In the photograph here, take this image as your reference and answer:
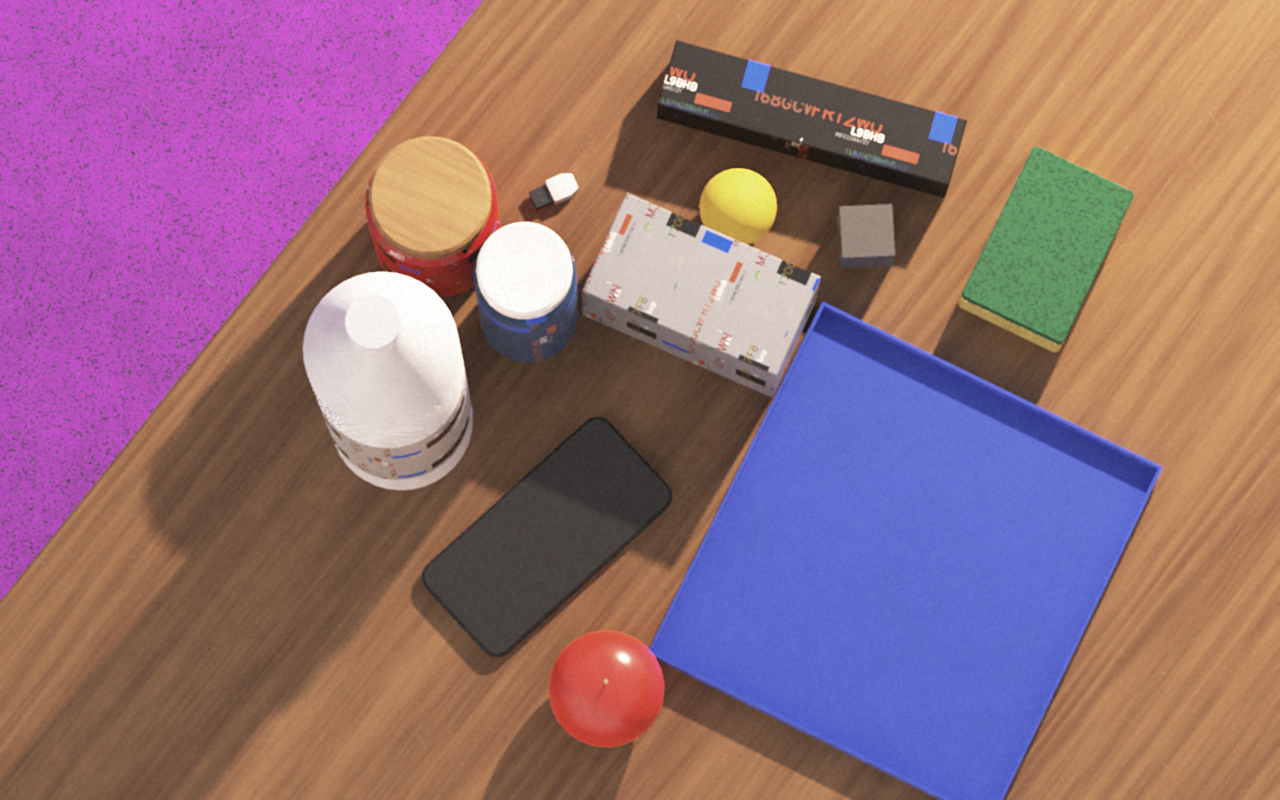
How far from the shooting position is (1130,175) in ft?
8.710

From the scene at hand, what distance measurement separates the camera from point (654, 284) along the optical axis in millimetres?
2565

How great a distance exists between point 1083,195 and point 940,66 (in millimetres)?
128

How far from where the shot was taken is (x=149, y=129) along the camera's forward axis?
334.6 cm

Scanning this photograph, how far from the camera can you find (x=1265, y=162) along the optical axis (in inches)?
104.59

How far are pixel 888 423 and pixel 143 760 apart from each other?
1.646ft

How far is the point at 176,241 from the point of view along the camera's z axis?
131.12 inches

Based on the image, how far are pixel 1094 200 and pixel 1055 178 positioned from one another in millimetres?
28

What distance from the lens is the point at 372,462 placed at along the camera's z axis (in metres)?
2.526

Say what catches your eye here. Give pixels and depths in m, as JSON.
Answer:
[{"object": "ball", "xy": [738, 205], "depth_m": 2.602}, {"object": "plug", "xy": [554, 191], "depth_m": 2.641}]

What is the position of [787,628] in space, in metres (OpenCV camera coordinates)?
(0.090, 0.140, 2.600)

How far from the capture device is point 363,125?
334.8 centimetres

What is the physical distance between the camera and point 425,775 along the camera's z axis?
258.6 cm

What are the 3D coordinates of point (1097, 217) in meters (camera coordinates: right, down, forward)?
(0.282, -0.113, 2.617)

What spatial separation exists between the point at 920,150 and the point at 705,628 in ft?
1.060
